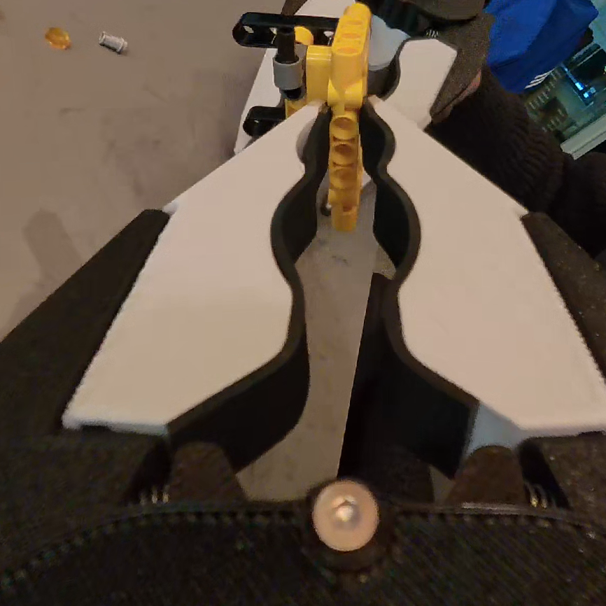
Q: I want to know how far the yellow beam assembly at pixel (x=341, y=112) is from the camera. No need to be exact.
A: 12 centimeters.
Q: Could you estimate how far pixel (x=498, y=388) is from the camera? No need to be exact.
A: 7 centimeters.
Q: How far away from the viewer does the desk at pixel (x=119, y=141) sit? No need to be exact.
A: 20 centimeters.
Q: Check whether the distance from the camera to pixel (x=346, y=78) is below 30 centimeters.
A: Yes.
